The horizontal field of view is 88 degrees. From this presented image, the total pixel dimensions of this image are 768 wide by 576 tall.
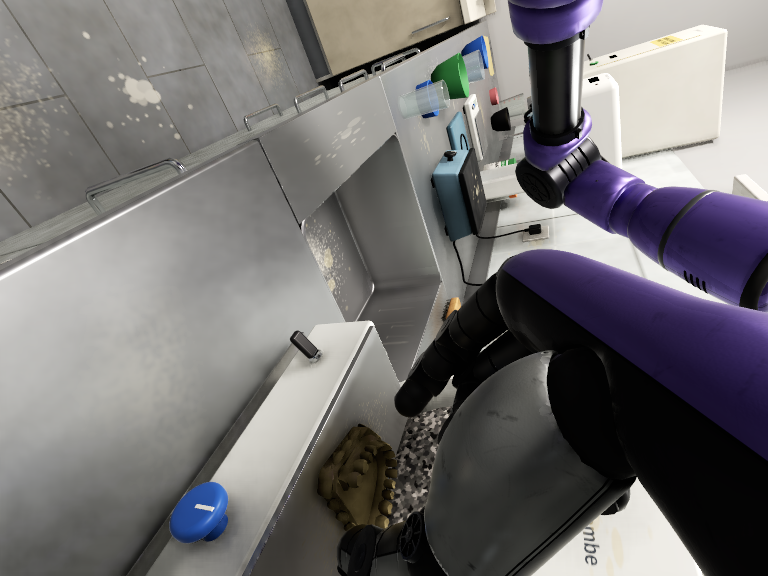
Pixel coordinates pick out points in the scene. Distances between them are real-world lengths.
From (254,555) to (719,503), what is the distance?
21.3cm

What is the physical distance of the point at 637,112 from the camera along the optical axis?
153.5 centimetres

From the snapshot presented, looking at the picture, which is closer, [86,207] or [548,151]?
[548,151]

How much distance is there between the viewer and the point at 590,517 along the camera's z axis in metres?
0.12

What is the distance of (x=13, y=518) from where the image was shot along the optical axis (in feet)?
0.75

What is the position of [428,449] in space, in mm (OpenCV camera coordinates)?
(41, 149, 369)

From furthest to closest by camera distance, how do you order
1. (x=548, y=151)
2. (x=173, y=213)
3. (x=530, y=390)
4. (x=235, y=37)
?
1. (x=235, y=37)
2. (x=548, y=151)
3. (x=173, y=213)
4. (x=530, y=390)

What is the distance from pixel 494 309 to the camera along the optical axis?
224mm

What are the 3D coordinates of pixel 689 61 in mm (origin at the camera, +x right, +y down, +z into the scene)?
(1072, -795, 1406)

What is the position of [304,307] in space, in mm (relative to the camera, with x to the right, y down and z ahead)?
(-98, 24, 495)

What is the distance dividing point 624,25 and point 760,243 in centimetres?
237.1

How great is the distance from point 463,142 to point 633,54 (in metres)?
0.78

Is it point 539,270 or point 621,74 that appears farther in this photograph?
point 621,74

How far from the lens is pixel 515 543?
0.12 meters

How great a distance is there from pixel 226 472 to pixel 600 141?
122.9 centimetres

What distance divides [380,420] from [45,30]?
4.638 feet

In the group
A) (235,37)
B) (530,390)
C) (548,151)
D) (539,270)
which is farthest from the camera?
(235,37)

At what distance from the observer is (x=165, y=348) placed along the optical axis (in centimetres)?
32.4

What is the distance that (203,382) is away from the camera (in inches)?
13.90

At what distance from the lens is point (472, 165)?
3.515 ft

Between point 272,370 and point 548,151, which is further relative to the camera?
point 548,151

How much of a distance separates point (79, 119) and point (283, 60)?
3.855 ft

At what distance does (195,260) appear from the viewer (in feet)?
1.18
